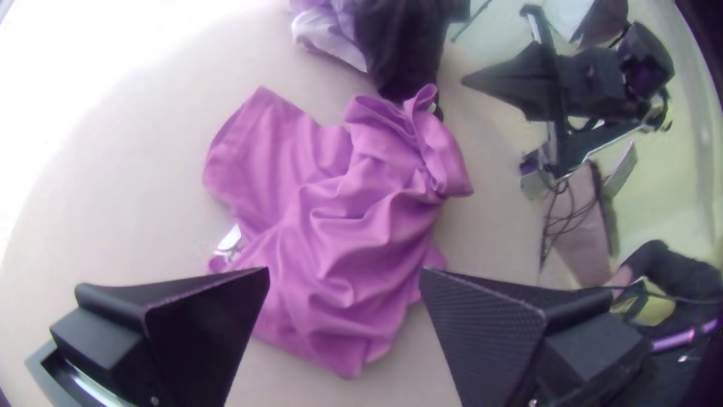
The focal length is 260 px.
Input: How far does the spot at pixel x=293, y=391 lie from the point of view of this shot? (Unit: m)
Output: 0.202
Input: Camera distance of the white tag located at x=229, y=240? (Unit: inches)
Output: 8.8
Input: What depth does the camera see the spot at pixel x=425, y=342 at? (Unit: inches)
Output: 10.7
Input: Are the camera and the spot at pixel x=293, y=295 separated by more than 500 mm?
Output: No.
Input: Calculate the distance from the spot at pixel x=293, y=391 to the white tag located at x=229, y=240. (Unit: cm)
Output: 15.9
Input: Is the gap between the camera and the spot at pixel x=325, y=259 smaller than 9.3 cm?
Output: No.
